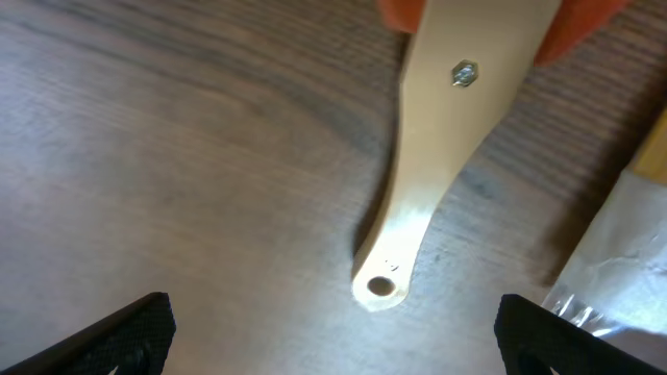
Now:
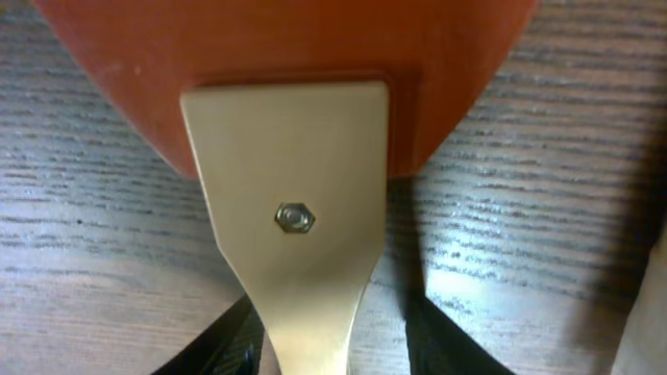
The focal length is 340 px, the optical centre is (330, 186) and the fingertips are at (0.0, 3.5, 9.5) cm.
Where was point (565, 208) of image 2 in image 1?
[581, 128]
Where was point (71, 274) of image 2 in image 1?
[211, 90]
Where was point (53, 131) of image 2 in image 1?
out of view
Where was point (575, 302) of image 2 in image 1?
[560, 206]
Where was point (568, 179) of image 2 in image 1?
[590, 106]
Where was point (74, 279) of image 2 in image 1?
[211, 95]
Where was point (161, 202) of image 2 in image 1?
[317, 47]
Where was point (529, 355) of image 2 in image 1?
[517, 245]
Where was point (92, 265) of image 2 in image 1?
[234, 86]
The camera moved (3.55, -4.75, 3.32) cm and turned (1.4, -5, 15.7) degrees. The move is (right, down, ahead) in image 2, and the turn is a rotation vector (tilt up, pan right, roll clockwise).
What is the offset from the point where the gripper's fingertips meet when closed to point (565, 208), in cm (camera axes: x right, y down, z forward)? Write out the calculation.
Match in image 1: (581, 128)
Lens distortion: small
Without the rotation = (581, 128) rotated by (-1.4, 5, -15.7) degrees = (601, 59)
Parallax in y = 59 - 208 = -149 px
Pixels from centre = 59 - 186 = -127 px
Depth = (focal length * move down - pixels from centre * move ahead) / parallax = (340 * (-4.75) - (-127) * 3.32) / (-149) = (-1615 - (-421.64)) / (-149) = -1193.36 / (-149) = 8.0 cm
Right of the camera = (x - centre x) * depth / focal length = (565 - 330) * 8.0 / 340 = 5.5 cm
Down from the camera = (y - centre y) * depth / focal length = (208 - 186) * 8.0 / 340 = 0.5 cm
Offset = (right, down, depth) - fingertips = (5.5, 0.5, 8.0) - (0.0, 3.5, 9.5) = (5.5, -3.0, -1.5) cm
Would closing now pinch that exact spot? no
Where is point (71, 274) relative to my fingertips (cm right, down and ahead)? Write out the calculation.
Match in image 1: (211, 90)
Lens distortion: small
Without the rotation = (211, 90) rotated by (-1.4, 5, -15.7) degrees = (224, 132)
Parallax in x = 224 - 71 = 153 px
Pixels from centre = 224 - 330 = -106 px
Depth = (focal length * move right - pixels from centre * move ahead) / parallax = (340 * 3.55 - (-106) * 3.32) / 153 = (1207 - (-351.92)) / 153 = 1558.92 / 153 = 10.2 cm
Right of the camera = (x - centre x) * depth / focal length = (71 - 330) * 10.2 / 340 = -7.8 cm
Down from the camera = (y - centre y) * depth / focal length = (274 - 186) * 10.2 / 340 = 2.6 cm
Offset = (right, down, depth) - fingertips = (-7.8, 2.6, 10.2) - (0.0, 3.5, 9.5) = (-7.8, -0.9, 0.7) cm
Would closing now pinch that exact spot? no
